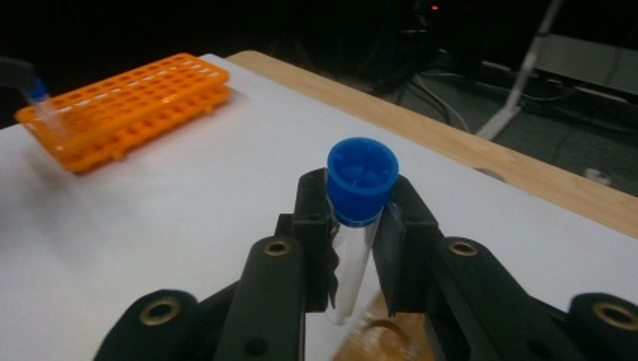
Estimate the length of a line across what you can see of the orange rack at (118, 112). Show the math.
Real size ≈ 23.1 cm
Edges: (43, 144), (227, 78)
Size in the image = sqrt((227 - 43)^2 + (144 - 78)^2) = 195 px
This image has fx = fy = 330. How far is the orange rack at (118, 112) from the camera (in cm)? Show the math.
Distance from the camera = focal length * real size / size in the image = 330 * 23.1 / 195 = 39.1 cm
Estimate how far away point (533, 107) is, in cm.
162.9
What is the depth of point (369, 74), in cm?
162.0
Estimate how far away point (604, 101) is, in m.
1.657
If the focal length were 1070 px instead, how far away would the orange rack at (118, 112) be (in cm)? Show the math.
Distance from the camera = focal length * real size / size in the image = 1070 * 23.1 / 195 = 126.8 cm
